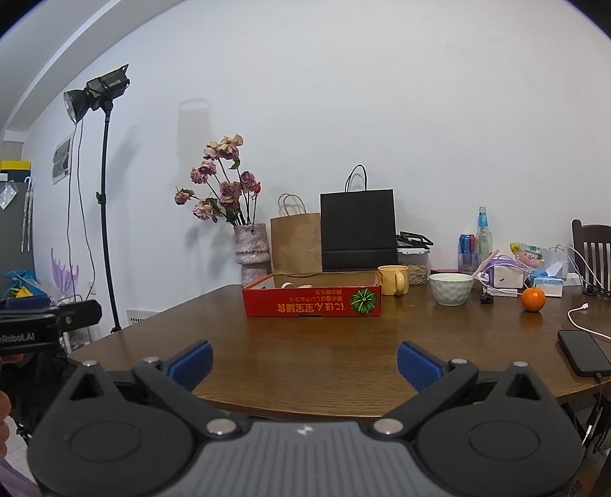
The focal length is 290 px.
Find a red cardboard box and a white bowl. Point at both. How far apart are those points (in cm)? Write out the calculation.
Red cardboard box: at (336, 294), depth ≈ 64.5 cm
White bowl: at (450, 289), depth ≈ 63.4 cm
Offset across the image ≈ 28.6 cm
Depth offset = 64.5 − 63.4 = 1.1 cm
Straight-line distance = √(offset across the image² + depth offset²) = √(28.6² + 1.1²) = 28.6 cm
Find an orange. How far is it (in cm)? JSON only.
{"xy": [533, 297], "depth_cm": 50.8}
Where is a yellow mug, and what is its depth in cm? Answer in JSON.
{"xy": [395, 276], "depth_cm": 79.9}
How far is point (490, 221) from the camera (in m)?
0.911
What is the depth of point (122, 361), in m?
0.441
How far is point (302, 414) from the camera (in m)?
0.304
